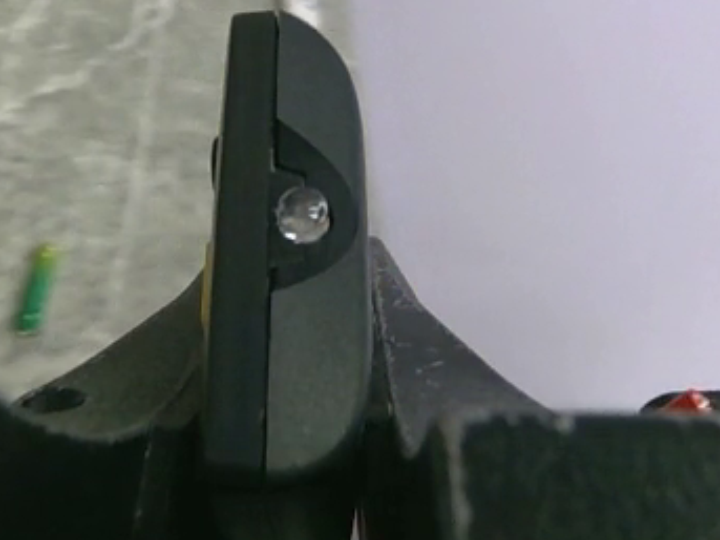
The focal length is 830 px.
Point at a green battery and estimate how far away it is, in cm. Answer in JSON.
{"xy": [30, 314], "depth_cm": 36.7}
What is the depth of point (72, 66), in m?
0.440
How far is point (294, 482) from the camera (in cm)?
6.7
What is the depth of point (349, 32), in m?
0.911
